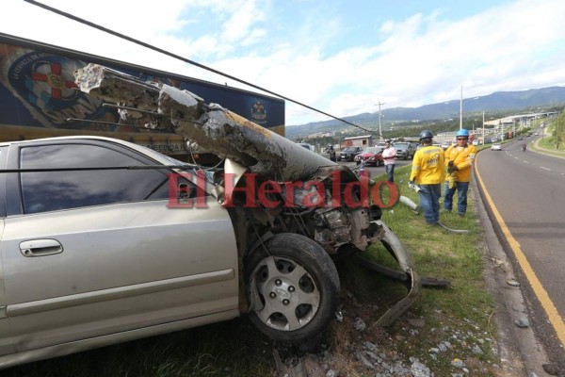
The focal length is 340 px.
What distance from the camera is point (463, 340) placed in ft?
8.62

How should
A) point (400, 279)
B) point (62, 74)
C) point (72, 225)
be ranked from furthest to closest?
1. point (62, 74)
2. point (400, 279)
3. point (72, 225)

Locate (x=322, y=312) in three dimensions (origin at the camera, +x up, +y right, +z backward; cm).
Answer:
(-83, 27, -229)

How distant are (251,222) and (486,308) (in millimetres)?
2282

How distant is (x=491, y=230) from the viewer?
5.64 meters

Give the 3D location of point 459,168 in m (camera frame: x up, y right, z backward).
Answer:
(0.37, 3.25, -6.33)

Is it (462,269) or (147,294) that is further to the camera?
(462,269)

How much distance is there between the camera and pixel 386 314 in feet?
8.58

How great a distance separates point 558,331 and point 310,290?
2097 mm

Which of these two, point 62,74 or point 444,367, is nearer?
point 444,367

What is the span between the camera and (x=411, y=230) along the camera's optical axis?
5.29 m

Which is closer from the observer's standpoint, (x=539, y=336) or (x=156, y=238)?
(x=156, y=238)

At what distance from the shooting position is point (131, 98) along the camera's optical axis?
2100mm

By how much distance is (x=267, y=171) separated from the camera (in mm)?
2621

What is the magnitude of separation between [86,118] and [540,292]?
6.06m

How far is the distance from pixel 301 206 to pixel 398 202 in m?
4.96

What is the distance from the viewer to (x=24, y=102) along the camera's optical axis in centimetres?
434

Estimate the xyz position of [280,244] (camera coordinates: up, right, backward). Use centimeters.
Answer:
(-39, -2, -237)

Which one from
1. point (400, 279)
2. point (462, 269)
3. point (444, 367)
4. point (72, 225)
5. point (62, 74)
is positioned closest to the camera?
point (72, 225)

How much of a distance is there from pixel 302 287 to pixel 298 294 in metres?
0.05

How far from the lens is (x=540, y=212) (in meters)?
6.75

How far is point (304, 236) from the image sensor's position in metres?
2.55

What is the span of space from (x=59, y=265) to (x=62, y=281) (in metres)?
0.09
